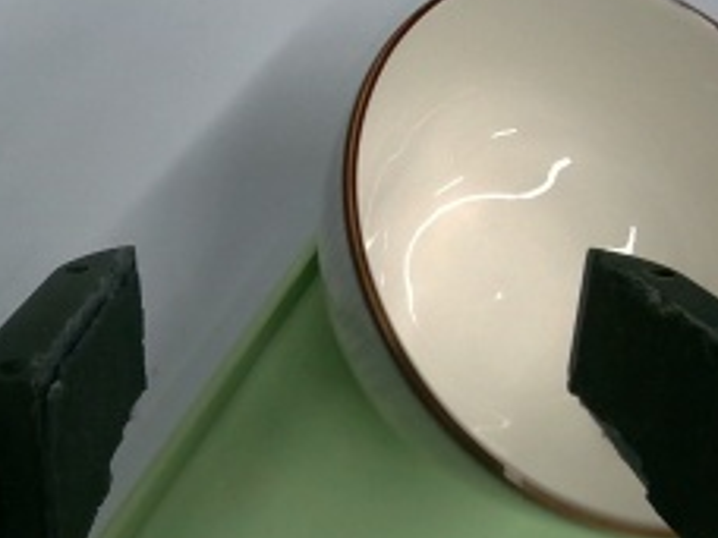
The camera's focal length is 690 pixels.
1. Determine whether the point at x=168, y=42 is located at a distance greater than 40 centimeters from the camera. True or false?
False
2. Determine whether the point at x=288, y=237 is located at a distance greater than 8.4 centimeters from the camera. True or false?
True
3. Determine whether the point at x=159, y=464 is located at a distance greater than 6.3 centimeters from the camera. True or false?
True
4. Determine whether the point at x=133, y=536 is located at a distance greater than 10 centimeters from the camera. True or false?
True
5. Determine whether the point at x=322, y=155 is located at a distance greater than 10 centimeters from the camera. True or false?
True
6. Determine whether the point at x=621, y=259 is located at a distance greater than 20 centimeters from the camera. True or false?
False
